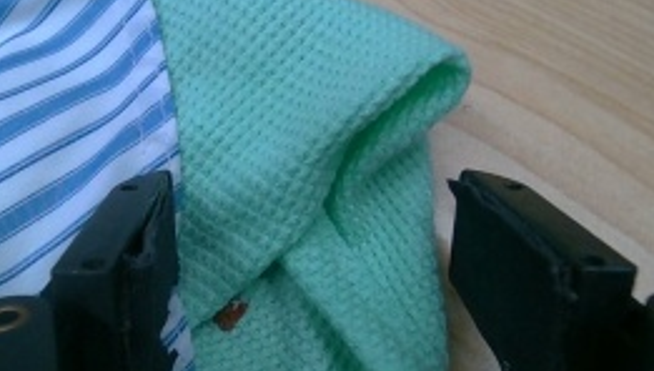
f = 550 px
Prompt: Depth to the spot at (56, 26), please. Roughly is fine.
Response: 10 centimeters

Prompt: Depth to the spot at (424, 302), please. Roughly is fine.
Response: 9 centimeters

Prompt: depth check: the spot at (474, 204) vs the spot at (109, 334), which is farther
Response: the spot at (474, 204)

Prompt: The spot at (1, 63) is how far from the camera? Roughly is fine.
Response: 10 centimeters

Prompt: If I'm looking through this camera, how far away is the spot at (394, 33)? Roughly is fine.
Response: 9 centimeters

